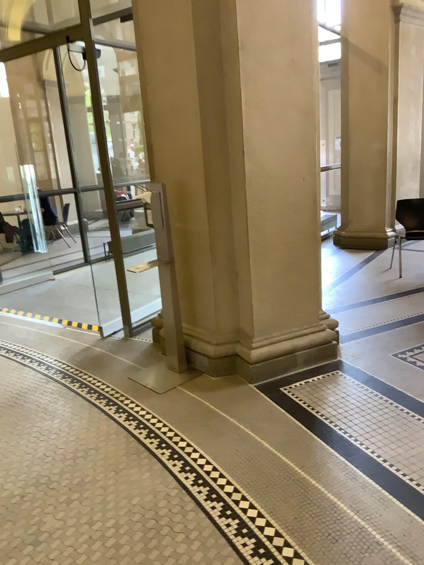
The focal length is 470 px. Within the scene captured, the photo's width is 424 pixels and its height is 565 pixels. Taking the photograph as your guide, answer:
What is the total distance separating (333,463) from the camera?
2.29 meters

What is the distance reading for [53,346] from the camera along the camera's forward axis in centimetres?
403

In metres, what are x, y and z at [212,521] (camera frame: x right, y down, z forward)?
(0.00, 1.01, 1.98)

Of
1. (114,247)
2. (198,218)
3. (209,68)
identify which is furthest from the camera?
(114,247)

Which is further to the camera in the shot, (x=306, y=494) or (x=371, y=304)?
(x=371, y=304)

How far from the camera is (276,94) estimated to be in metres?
2.87

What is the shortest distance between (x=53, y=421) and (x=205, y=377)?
3.37 ft

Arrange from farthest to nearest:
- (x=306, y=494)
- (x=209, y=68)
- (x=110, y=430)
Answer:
1. (x=209, y=68)
2. (x=110, y=430)
3. (x=306, y=494)

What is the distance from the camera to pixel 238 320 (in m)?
3.22

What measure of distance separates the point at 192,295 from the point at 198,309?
12 centimetres

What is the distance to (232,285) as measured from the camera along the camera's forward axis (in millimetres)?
3199

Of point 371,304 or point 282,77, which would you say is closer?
point 282,77

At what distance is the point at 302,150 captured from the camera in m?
3.08

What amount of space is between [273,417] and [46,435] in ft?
4.32

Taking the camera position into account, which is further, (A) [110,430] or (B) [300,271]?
(B) [300,271]

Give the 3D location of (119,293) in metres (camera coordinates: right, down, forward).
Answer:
(-0.81, 0.11, 4.05)

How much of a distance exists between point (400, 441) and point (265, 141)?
1.86 metres

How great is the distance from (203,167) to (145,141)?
0.61m

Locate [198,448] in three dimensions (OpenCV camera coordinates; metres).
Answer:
(-0.07, 0.88, 2.49)

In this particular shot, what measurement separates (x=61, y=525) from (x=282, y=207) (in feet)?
7.09

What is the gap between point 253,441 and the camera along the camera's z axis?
8.24ft

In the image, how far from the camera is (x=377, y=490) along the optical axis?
2.09 metres

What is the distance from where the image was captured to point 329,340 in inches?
134
